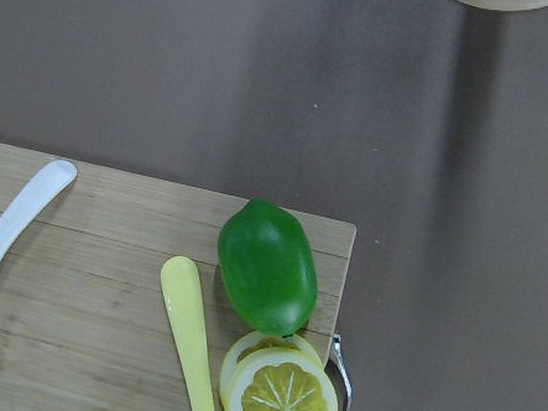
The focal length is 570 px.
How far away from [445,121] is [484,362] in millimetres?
142

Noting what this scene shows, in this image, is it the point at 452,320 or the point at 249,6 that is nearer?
the point at 452,320

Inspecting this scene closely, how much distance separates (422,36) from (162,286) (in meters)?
0.221

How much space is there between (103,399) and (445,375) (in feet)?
0.638

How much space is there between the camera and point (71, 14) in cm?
37.7

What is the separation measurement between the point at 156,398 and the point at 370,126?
0.668 feet

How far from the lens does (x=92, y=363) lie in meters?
0.320

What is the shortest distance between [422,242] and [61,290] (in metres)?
0.214

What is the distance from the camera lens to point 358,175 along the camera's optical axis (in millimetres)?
349

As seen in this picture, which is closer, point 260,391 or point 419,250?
point 260,391

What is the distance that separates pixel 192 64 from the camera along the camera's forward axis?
36.7cm

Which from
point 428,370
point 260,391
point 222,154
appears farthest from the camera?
point 222,154

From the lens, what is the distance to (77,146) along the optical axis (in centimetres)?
36.0

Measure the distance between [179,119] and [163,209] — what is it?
62 mm

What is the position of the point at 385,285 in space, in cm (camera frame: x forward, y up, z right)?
(33.6, -4.7, 6.5)

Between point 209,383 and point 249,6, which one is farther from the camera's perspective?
point 249,6

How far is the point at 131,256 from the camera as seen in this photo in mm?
330

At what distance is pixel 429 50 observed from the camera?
14.28 inches

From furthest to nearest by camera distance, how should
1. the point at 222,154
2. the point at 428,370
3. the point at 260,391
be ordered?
the point at 222,154 → the point at 428,370 → the point at 260,391

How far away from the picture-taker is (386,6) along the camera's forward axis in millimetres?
369

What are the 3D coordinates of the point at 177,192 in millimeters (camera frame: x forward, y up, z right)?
(337, 8, -57)

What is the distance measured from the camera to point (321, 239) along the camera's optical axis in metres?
0.328

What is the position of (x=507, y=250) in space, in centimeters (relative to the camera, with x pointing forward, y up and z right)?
(33.8, -2.6, 13.5)
